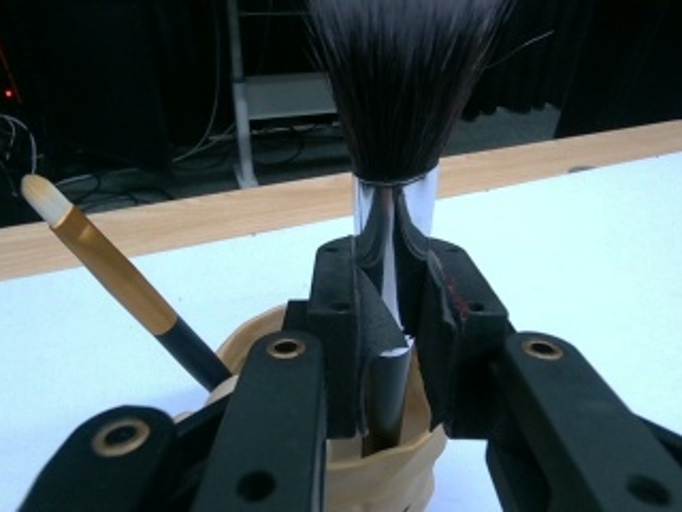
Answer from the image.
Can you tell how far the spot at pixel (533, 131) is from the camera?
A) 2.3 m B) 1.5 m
A)
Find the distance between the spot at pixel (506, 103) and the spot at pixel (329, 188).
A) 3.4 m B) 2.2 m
B)
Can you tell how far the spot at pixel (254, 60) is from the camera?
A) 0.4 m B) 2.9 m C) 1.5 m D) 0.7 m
C)
